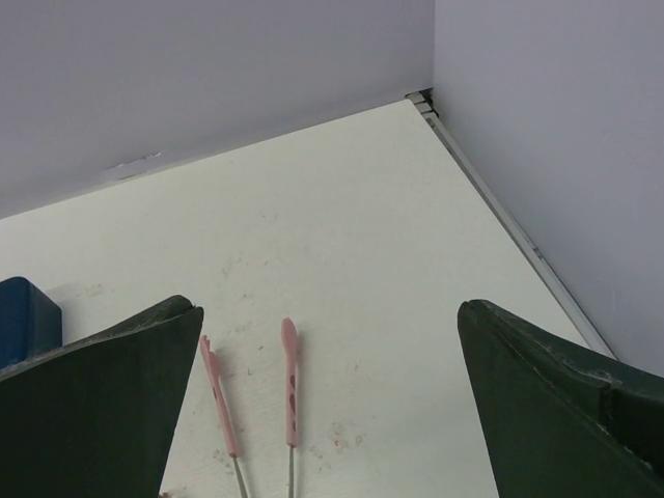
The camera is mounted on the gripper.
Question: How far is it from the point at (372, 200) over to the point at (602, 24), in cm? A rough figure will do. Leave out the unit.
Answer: 32

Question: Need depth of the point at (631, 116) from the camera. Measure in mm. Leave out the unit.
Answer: 350

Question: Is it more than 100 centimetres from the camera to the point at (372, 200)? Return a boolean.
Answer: False

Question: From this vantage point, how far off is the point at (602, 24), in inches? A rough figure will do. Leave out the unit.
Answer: 14

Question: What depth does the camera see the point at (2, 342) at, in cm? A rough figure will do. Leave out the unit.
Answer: 46

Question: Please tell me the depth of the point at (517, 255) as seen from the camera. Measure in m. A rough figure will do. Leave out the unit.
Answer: 0.51

